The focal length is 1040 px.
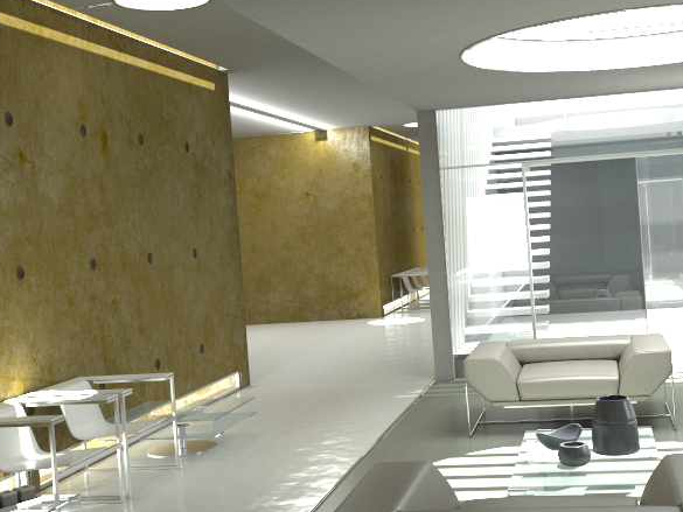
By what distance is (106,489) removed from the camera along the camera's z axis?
6896mm

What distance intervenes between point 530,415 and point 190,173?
155 inches

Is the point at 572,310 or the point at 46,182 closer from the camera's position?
the point at 46,182

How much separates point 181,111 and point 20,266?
10.4ft

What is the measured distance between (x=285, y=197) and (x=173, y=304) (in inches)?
353

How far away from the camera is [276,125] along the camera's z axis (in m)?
16.6

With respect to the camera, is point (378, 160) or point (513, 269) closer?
point (513, 269)

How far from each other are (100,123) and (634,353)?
438cm

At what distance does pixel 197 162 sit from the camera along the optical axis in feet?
32.9

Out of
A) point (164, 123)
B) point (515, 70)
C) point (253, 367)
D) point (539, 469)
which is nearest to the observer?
point (539, 469)

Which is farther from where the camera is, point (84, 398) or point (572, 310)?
point (572, 310)

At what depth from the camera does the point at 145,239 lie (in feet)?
28.8

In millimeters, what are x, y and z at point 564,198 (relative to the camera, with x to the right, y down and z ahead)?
(2166, -555, 9931)

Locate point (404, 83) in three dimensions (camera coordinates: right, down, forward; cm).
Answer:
(50, -137, 817)

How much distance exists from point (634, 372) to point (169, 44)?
487 centimetres

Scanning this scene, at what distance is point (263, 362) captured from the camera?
12.9 m

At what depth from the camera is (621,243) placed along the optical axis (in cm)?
982

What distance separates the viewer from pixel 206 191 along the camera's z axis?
10186 mm

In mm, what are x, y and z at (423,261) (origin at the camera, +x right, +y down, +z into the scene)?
(1770, 125, 22321)

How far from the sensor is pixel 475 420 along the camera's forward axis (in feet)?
26.7

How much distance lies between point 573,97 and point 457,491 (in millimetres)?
5067

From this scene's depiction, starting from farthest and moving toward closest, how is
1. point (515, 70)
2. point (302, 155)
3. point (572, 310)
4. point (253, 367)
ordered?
point (302, 155), point (253, 367), point (572, 310), point (515, 70)

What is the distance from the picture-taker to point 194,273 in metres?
9.77
